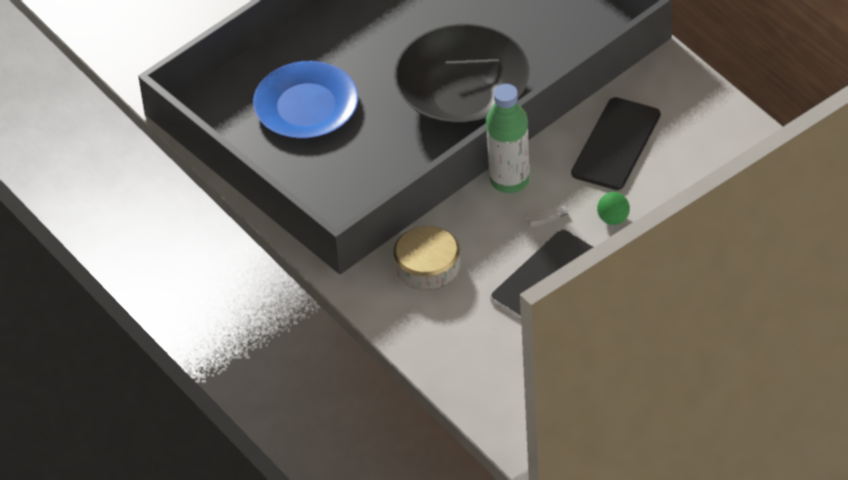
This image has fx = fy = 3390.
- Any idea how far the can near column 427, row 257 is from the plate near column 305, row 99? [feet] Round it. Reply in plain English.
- The plate near column 305, row 99 lies at a distance from the can near column 427, row 257 of about 1ft.
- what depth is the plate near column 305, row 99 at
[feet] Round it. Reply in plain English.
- The plate near column 305, row 99 appears at a camera distance of 15ft.
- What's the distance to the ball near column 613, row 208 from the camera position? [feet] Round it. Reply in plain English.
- The camera depth at the ball near column 613, row 208 is 14ft.
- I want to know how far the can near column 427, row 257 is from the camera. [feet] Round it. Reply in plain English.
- The distance from the camera to the can near column 427, row 257 is 14ft.
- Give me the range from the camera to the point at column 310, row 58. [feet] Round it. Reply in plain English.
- Measured from the camera, the point at column 310, row 58 is 15ft away.
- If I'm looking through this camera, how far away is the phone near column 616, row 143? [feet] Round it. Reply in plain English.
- The distance from the camera to the phone near column 616, row 143 comes out to 15ft.
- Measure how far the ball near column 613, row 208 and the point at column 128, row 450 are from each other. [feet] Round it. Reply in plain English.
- Measured in 3D, the distance from the ball near column 613, row 208 to the point at column 128, row 450 is 2ft.
